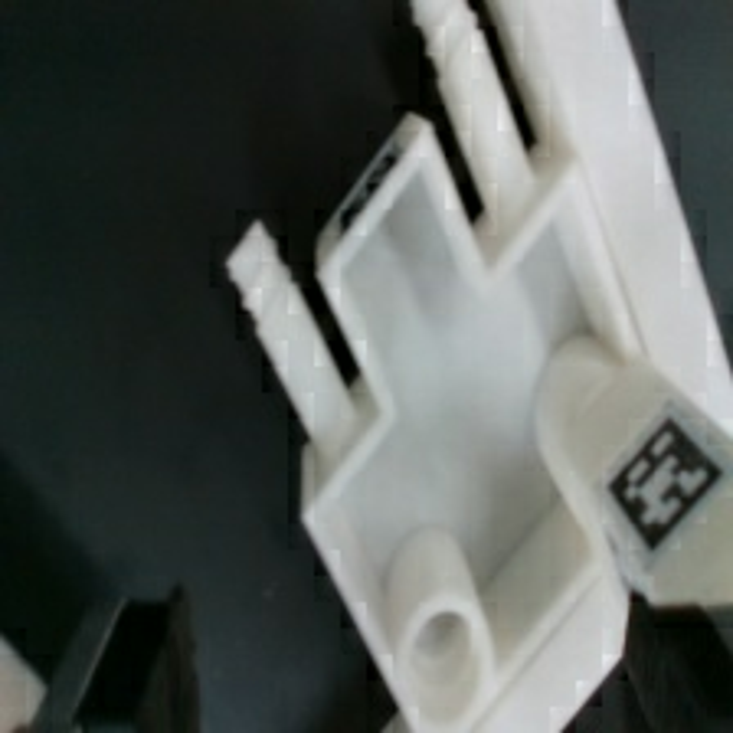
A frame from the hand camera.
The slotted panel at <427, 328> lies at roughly 17.9 cm from the camera.
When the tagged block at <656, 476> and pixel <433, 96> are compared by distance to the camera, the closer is the tagged block at <656, 476>.
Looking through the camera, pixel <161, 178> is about 16.4 cm away.
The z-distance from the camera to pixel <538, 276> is 18.0 cm.
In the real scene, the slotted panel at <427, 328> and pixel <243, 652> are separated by 9.9 cm, point to point.
